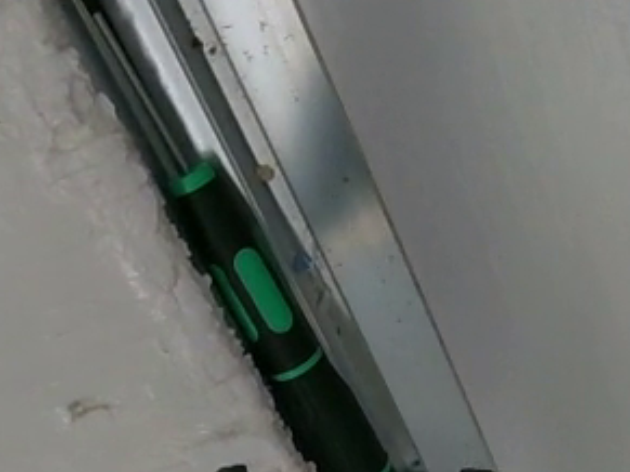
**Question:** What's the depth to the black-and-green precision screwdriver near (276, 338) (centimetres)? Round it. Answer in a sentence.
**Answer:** Its depth is about 18 cm.

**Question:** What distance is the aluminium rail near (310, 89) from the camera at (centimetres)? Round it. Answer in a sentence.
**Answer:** I'd say 16 cm.

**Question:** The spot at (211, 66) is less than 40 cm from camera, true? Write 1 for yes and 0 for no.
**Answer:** 1

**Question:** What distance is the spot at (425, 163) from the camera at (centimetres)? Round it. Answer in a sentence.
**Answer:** The spot at (425, 163) sits about 16 cm away.

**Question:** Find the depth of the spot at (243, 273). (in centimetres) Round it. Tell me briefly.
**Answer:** About 18 cm from the camera.

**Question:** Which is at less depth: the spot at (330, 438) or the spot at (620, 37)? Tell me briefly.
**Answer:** Should be the spot at (620, 37).

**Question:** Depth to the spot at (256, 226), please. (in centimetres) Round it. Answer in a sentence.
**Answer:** It's 18 cm away.

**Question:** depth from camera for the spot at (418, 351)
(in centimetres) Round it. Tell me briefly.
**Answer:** Looks like 18 cm.

